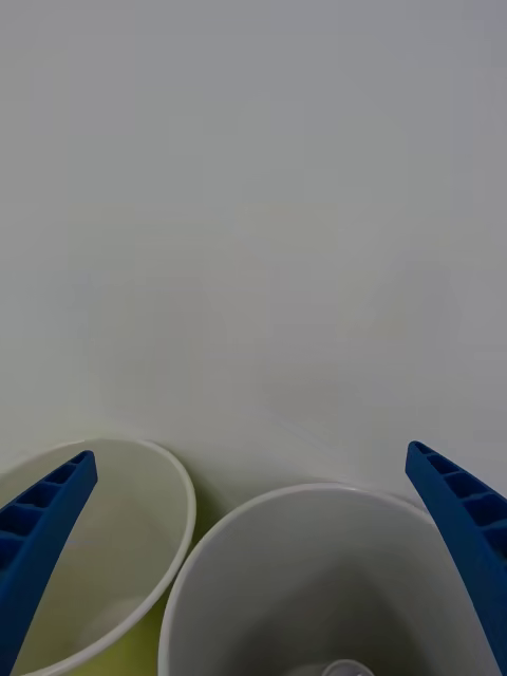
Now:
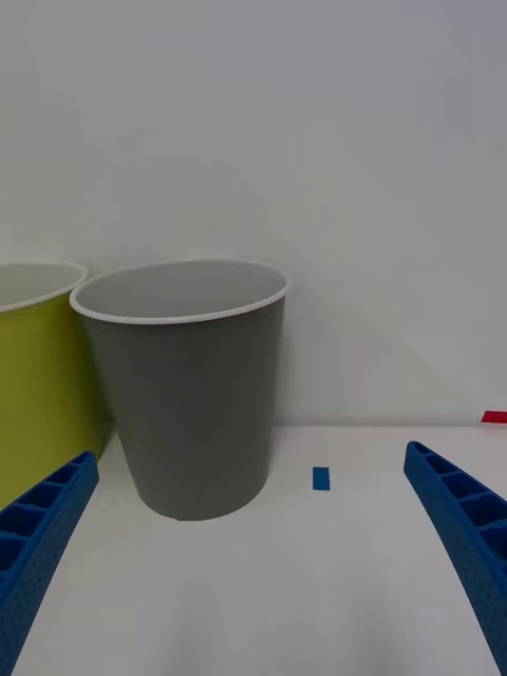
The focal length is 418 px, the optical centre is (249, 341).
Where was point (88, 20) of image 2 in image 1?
[211, 164]
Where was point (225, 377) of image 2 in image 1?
out of view
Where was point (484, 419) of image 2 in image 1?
out of view
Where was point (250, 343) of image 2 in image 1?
out of view
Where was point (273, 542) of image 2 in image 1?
out of view
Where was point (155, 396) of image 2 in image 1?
out of view
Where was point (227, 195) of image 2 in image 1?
[412, 425]
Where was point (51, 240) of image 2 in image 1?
[153, 421]
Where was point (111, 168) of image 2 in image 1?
[234, 361]
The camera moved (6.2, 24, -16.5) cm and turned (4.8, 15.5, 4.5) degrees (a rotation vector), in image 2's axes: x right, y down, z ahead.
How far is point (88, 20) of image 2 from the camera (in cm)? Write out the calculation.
Same point in image 1: (211, 164)
Lens distortion: too large to triangulate
Depth ≈ 41.3 cm
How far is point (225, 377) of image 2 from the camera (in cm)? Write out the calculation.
Same point in image 1: out of view, so can't triangulate
Depth ≈ 34.9 cm
